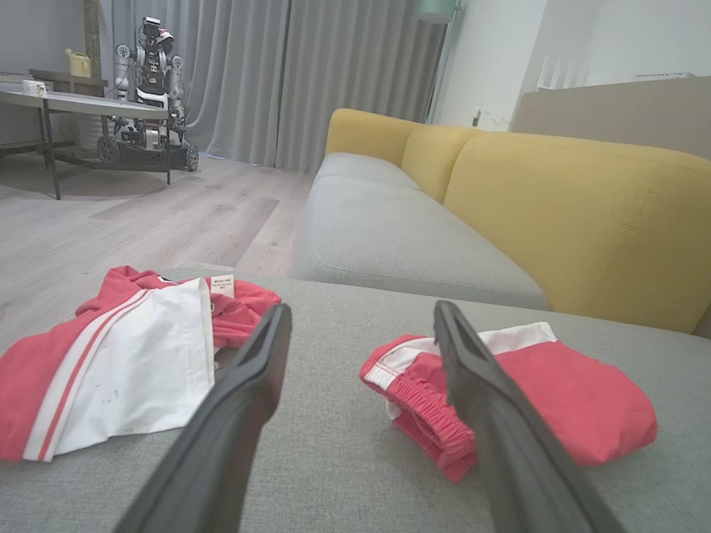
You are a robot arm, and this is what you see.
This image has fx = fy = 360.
The distance between the camera and the spot at (468,141) comes out to 1.59 m.
Between the spot at (111,49) and the spot at (538,136), the more distant from the lens is the spot at (111,49).
The distance between the lens and the spot at (369,471) is 0.27 m.
The scene depth at the spot at (467,69) is 2.50 m.
The camera sees the spot at (373,332) at a depth of 0.43 m.
